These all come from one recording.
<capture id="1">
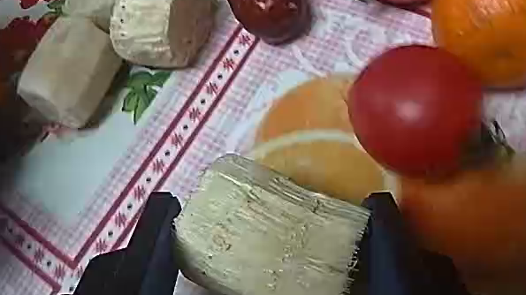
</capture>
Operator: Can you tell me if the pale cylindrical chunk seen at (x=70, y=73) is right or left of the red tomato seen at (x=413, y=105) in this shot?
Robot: left
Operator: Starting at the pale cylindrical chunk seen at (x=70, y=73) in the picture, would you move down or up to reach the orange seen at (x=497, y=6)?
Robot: up
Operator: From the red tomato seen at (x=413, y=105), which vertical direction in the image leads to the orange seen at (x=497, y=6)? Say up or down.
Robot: up
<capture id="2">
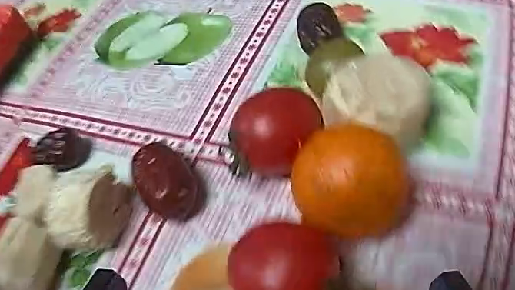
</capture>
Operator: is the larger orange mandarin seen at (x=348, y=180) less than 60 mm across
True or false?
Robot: true
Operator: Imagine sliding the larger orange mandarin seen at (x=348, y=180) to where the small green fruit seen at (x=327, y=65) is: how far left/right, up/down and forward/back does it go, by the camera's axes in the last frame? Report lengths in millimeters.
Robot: left: 0 mm, then up: 41 mm, then forward: 46 mm
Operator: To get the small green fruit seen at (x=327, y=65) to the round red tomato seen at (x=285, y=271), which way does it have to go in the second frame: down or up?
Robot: down
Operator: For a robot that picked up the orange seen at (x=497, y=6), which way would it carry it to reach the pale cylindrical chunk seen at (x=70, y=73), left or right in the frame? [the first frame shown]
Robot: left
